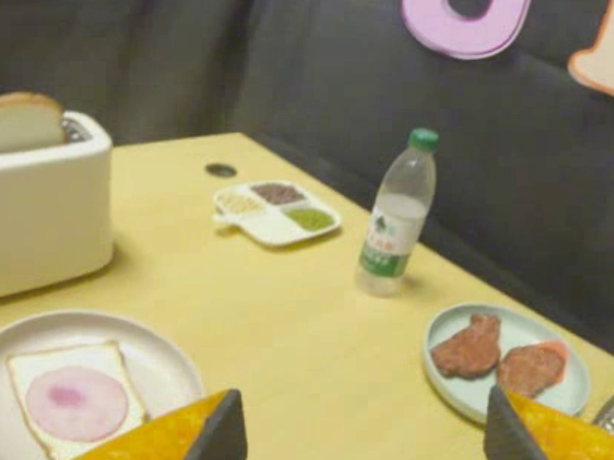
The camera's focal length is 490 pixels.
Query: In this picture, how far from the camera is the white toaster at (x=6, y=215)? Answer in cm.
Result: about 38.4 centimetres
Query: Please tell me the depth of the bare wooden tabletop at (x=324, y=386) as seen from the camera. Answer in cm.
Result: about 44.9 centimetres
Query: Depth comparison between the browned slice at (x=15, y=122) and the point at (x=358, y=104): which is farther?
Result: the point at (x=358, y=104)
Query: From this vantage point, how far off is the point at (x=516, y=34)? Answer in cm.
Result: about 62.4 centimetres
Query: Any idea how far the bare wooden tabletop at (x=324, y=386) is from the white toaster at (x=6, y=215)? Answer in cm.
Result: about 34.8 centimetres
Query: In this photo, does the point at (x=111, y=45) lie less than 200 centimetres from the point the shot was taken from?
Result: yes
